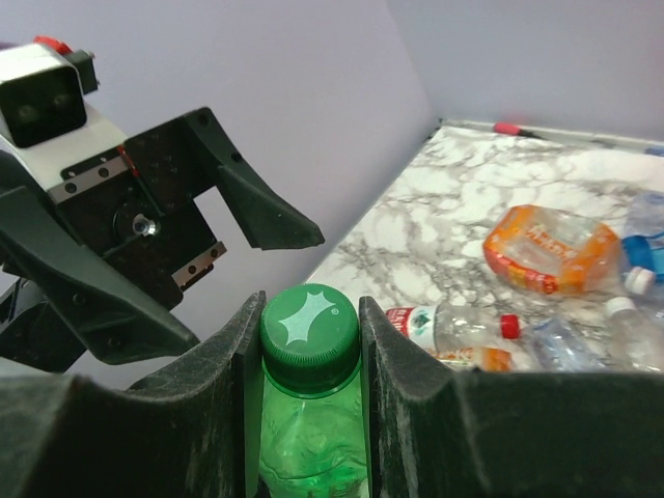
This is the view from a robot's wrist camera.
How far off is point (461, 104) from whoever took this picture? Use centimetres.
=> About 85.2 cm.
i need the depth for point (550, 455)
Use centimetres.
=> It's roughly 3.0 cm from the lens.
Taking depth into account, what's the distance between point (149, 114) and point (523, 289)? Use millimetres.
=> Looks like 598 mm.
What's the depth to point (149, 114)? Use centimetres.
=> 59.2 cm or so.
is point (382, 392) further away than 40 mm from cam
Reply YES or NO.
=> YES
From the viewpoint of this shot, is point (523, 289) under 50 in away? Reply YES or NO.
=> YES
